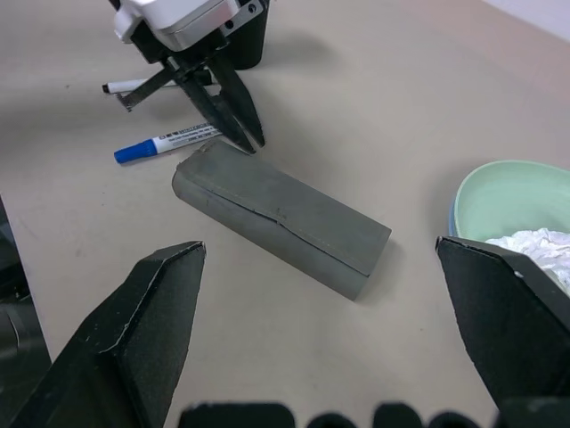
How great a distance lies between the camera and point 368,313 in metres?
0.211

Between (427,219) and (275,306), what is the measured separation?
0.133 meters

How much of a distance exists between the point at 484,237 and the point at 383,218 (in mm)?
74

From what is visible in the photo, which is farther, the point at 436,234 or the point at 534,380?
the point at 436,234

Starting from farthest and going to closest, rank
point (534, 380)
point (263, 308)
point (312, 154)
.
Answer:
point (312, 154), point (263, 308), point (534, 380)

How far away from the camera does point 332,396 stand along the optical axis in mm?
184

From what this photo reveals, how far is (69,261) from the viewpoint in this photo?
212 millimetres

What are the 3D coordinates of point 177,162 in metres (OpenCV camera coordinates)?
(-0.079, -0.040, 0.269)

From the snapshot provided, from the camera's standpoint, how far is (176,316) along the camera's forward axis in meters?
0.081

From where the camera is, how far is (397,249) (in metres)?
0.242

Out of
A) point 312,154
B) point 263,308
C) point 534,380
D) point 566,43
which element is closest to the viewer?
point 534,380

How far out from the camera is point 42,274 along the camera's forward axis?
207 millimetres

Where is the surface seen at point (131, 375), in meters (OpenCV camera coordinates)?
(-0.026, 0.028, 0.061)

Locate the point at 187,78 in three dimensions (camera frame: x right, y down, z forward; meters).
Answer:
(-0.062, -0.091, 0.233)

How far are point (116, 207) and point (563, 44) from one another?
630 millimetres

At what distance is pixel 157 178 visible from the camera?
256 mm

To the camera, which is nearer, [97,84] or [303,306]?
[303,306]

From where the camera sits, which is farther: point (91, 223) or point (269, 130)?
point (269, 130)

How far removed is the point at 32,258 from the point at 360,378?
8.10 inches

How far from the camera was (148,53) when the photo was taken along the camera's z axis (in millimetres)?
224

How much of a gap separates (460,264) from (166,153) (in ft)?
0.770

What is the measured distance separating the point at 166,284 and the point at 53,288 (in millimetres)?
169

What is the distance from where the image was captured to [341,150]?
29.1cm
